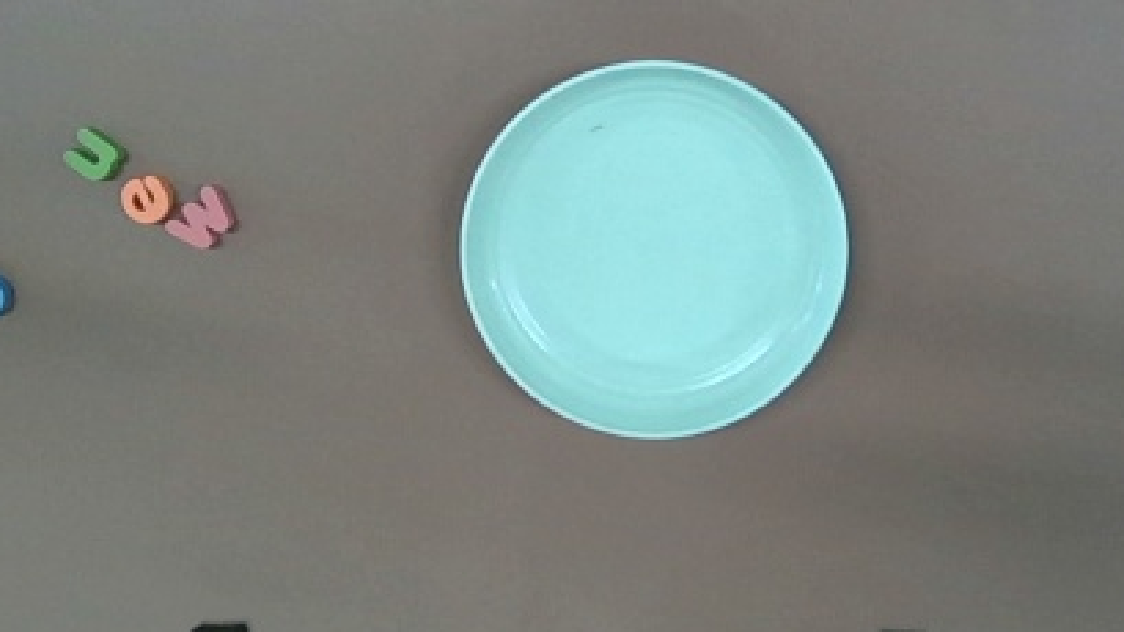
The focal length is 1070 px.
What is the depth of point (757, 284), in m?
0.567
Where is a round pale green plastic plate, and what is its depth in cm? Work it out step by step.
Location: (652, 229)
Opposite edges: (463, 250), (847, 250)
Apparent size = 847 - 463 = 384 px
Physical size ≈ 19.7 cm
Depth = focal length · physical size / apparent size = 1070 · 19.7 / 384 = 54.9 cm
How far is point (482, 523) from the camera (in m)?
0.610
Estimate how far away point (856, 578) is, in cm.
60.7
